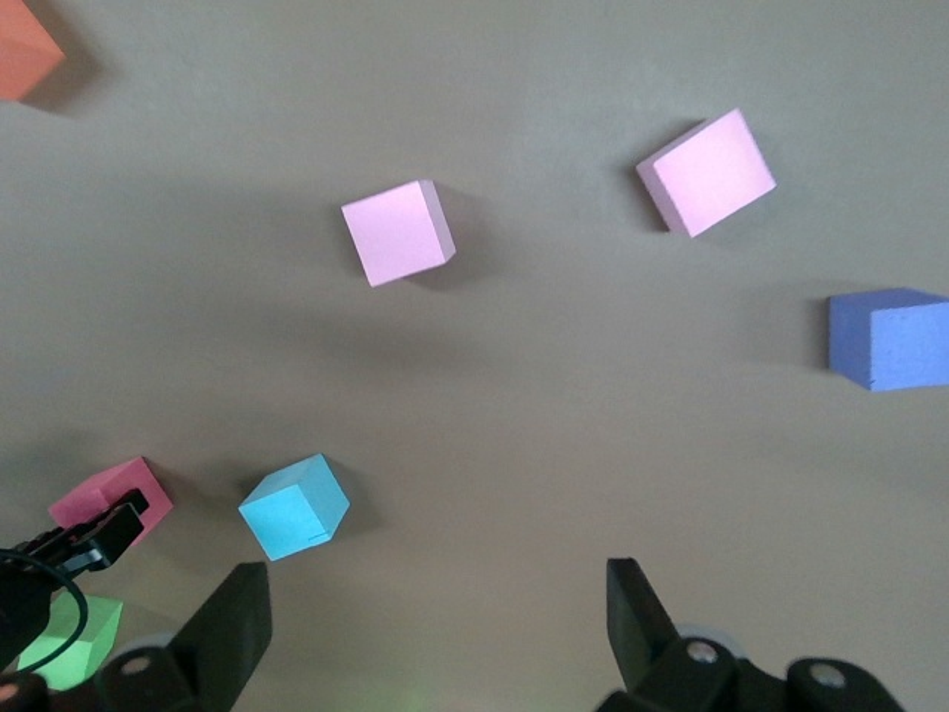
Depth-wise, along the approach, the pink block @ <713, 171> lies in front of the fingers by 9.3 inches.
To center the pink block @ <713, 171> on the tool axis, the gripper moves 6.7 inches to the right and 6.2 inches up.
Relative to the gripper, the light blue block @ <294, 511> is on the left.
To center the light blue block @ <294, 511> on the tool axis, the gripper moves 5.5 inches to the left and 4.1 inches down.
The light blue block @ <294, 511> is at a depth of 18.9 inches.
